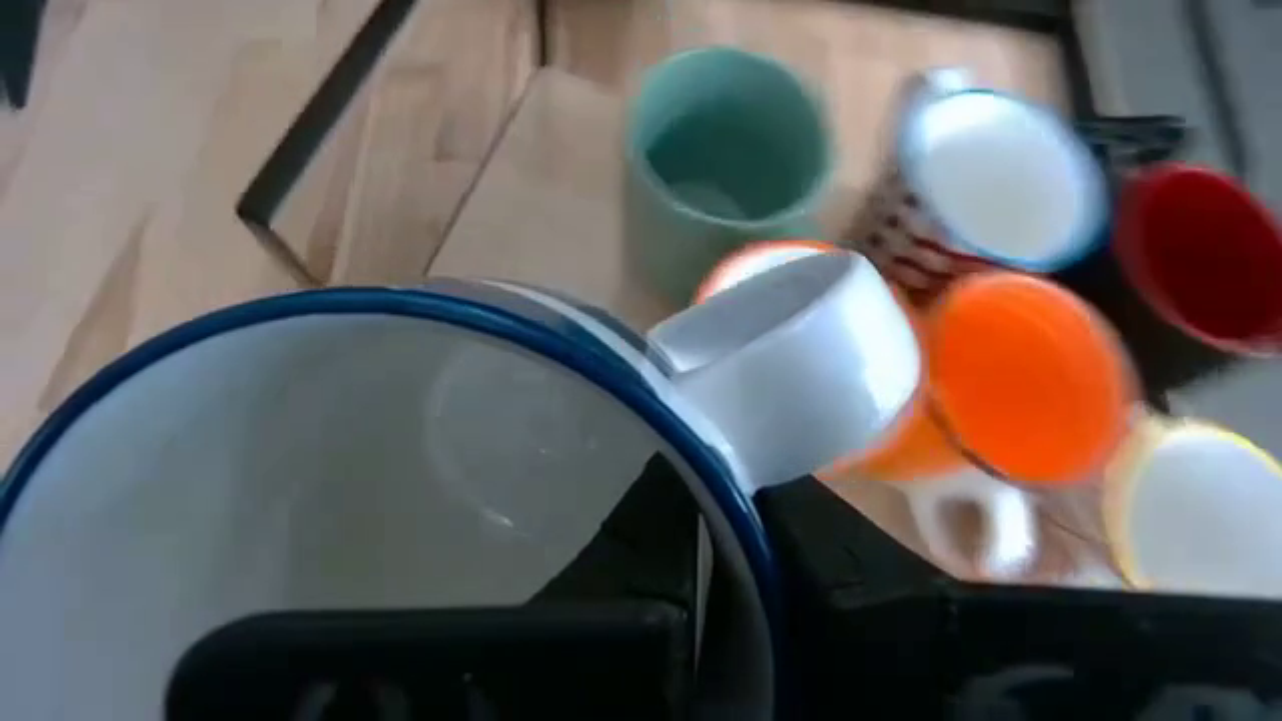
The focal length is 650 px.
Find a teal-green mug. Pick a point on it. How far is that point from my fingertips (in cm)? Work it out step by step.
Where the fingertips would meet: pixel (717, 473), depth ≈ 10.9 cm
Teal-green mug: pixel (728, 141), depth ≈ 32.3 cm
Ahead = object depth - fingertip depth = 32.3 - 10.9 = 21.4 cm
Right of the fingertips ≈ 2.6 cm
Down from the fingertips ≈ -12.9 cm
Straight-line distance = sqrt(ahead^2 + right^2 + down^2) = sqrt(21.4^2 + 2.6^2 + (-12.9)^2) = 25.1 cm
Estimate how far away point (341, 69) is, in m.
0.412
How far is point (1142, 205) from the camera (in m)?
0.273
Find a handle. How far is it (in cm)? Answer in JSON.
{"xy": [1008, 527], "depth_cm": 24.1}
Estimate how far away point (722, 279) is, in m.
0.233
